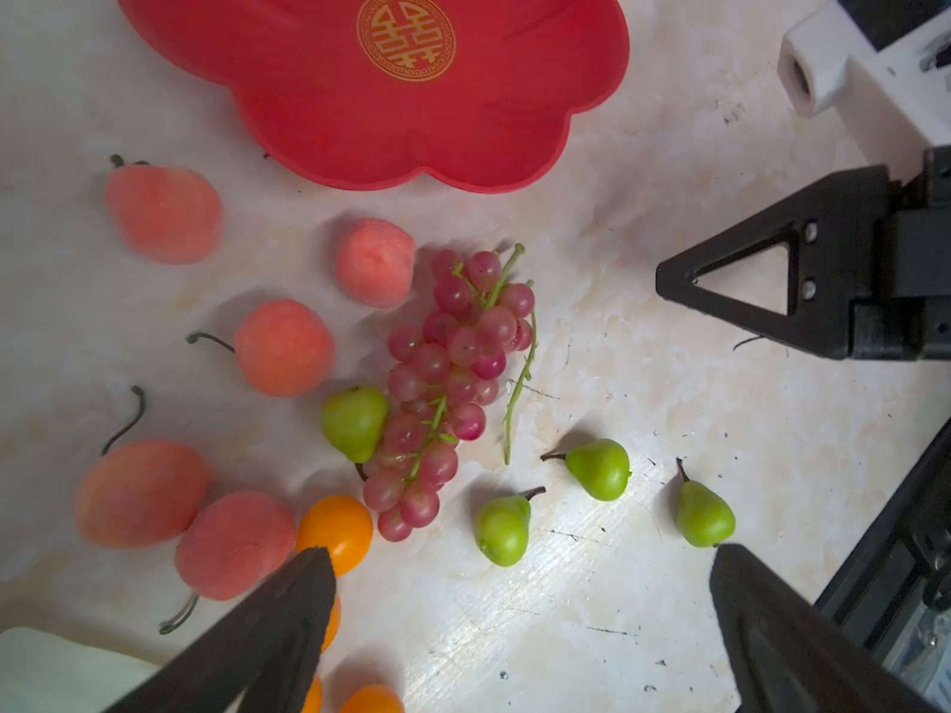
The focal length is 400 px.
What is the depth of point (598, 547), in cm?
24.0
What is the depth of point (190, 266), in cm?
20.5
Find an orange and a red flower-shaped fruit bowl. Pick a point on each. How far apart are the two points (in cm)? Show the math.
Orange: pixel (339, 520), depth ≈ 18.5 cm
Red flower-shaped fruit bowl: pixel (382, 91), depth ≈ 24.2 cm
Gap in the image plane ≈ 21.7 cm
Depth gap = 24.2 - 18.5 = 5.7 cm
Straight-line distance = √(gap in the image plane² + depth gap²) = √(21.7² + 5.7²) = 22.4 cm
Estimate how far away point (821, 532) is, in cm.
28.3
